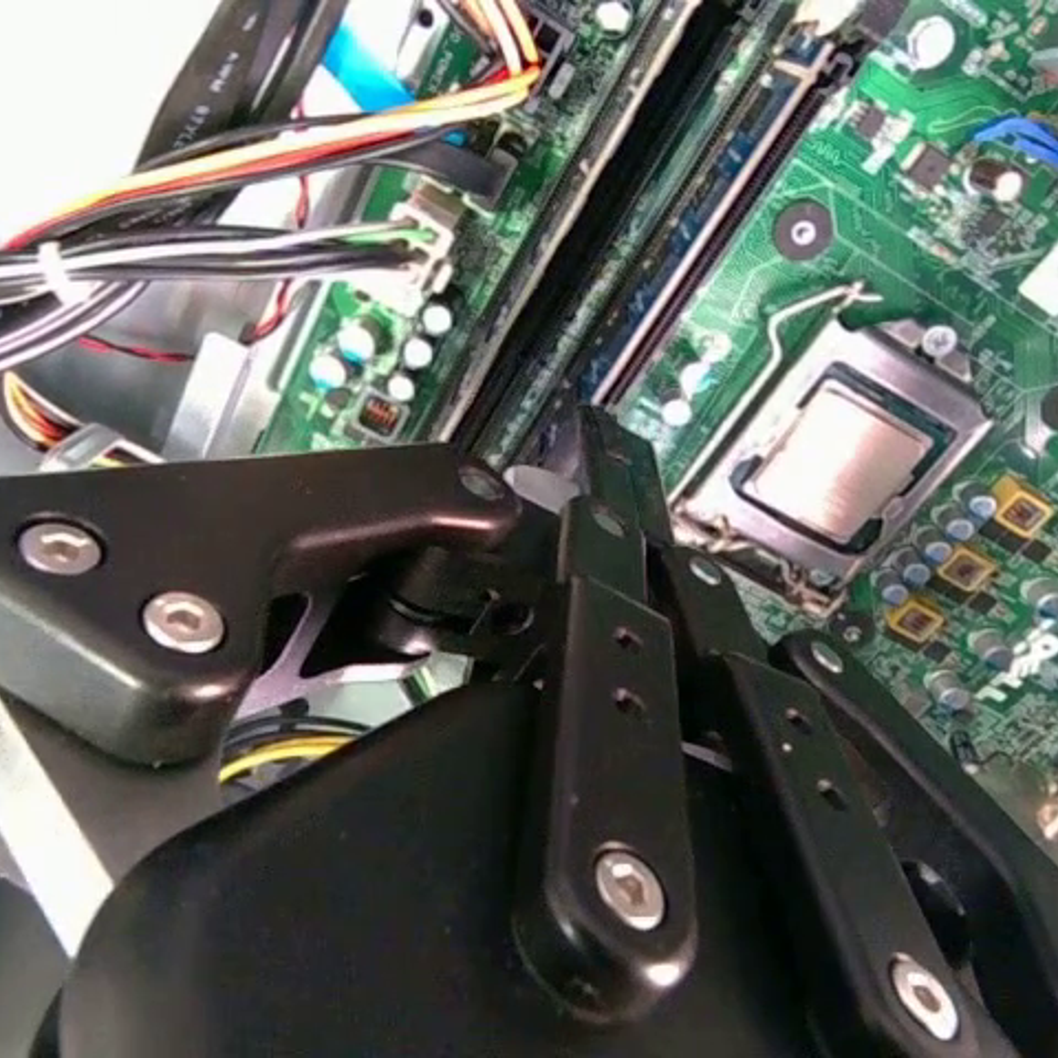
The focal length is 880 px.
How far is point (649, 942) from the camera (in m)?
0.062
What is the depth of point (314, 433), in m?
0.208
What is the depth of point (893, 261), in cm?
18.0
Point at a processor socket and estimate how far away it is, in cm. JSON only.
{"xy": [869, 424], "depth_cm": 19.2}
